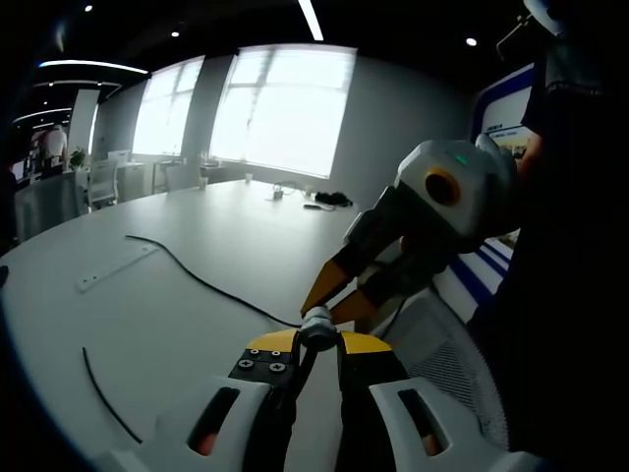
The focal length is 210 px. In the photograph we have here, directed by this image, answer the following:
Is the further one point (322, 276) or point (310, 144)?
point (310, 144)

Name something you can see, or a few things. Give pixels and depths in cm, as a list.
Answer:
- gland (316, 325): 10.5 cm

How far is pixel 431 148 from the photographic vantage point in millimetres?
115

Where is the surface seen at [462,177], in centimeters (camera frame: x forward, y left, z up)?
(10.4, -9.1, 3.8)

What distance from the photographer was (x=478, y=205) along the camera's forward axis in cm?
10.5

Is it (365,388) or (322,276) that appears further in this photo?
(322,276)

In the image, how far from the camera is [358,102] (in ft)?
6.831

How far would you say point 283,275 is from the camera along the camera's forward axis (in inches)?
21.27

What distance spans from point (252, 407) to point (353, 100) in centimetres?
270.1

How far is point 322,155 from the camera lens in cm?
244.0

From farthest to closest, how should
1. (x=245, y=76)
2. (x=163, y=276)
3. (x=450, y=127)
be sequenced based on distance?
(x=245, y=76) > (x=450, y=127) > (x=163, y=276)

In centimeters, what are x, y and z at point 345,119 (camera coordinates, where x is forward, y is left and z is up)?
(218.9, -32.9, 142.3)

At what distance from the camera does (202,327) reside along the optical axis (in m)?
0.308

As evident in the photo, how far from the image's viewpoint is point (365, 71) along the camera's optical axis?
1.924m

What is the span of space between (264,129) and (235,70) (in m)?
1.334

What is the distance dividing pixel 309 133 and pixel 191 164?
5.059 feet

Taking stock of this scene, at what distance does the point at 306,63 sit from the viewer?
2082mm

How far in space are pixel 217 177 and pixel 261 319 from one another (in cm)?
289.0
